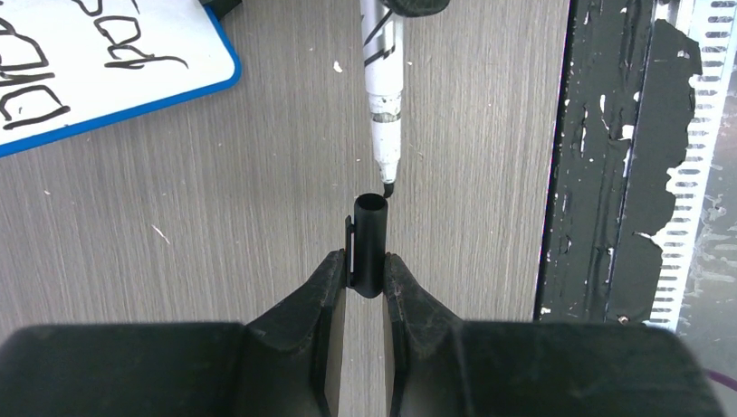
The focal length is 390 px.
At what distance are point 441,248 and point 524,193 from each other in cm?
9.1

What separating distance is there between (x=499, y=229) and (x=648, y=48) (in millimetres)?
191

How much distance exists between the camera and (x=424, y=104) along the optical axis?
0.345 m

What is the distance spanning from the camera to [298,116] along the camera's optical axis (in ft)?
1.168

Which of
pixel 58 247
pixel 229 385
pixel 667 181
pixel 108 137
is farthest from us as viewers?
pixel 58 247

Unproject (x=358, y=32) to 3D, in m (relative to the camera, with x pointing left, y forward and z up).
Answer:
(0.008, 0.336, 0.151)

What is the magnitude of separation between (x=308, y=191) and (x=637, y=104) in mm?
297

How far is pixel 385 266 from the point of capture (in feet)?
0.408

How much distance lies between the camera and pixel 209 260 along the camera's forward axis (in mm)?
396

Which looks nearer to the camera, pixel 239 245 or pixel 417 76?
pixel 417 76

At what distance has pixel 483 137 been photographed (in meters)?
0.347

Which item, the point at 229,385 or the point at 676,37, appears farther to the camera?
the point at 676,37

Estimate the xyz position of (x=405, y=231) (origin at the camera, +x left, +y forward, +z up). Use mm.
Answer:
(-35, 373, -22)

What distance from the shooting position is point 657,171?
0.339 m

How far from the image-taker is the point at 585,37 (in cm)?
32.2

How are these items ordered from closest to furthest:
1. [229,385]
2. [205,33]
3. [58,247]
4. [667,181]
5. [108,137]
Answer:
1. [229,385]
2. [205,33]
3. [667,181]
4. [108,137]
5. [58,247]

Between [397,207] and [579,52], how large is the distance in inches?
7.95

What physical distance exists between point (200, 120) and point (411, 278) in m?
0.319

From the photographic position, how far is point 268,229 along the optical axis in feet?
1.257

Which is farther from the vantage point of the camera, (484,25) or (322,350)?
(484,25)

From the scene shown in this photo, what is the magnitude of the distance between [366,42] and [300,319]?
66mm

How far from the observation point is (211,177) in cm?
37.6

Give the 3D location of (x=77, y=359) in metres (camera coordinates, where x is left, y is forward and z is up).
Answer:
(0.024, 0.032, -0.013)
